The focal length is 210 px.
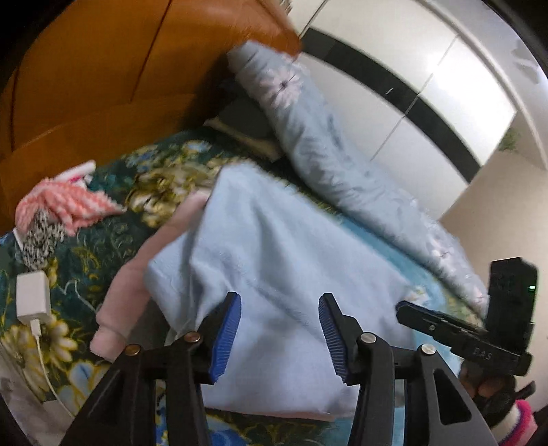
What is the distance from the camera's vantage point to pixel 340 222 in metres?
0.530

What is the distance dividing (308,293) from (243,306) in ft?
0.153

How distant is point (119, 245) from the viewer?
22.8 cm

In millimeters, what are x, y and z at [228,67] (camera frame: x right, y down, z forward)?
(-134, -481, 428)

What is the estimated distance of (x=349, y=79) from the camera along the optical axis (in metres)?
1.238

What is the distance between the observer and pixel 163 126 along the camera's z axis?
1.334ft

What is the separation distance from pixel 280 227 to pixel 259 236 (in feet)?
0.063

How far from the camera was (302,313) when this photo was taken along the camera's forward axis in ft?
0.450

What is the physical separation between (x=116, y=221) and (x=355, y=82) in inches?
71.00

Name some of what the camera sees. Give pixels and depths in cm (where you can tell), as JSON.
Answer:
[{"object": "folded light blue garment", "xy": [274, 274], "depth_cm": 14.3}, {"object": "pink striped cloth", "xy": [65, 206]}, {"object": "pink garment", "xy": [127, 295]}]

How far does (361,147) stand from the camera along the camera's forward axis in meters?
1.555

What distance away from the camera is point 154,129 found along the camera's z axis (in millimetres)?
384

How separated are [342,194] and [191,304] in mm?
549

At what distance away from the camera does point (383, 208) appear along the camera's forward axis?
0.636 metres

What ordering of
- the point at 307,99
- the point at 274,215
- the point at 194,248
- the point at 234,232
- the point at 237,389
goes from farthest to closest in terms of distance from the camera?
the point at 307,99
the point at 274,215
the point at 234,232
the point at 194,248
the point at 237,389

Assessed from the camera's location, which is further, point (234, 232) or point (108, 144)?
point (108, 144)

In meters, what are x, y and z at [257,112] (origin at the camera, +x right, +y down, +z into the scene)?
(-0.055, -0.358, 0.509)

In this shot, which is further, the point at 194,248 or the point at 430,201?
the point at 430,201
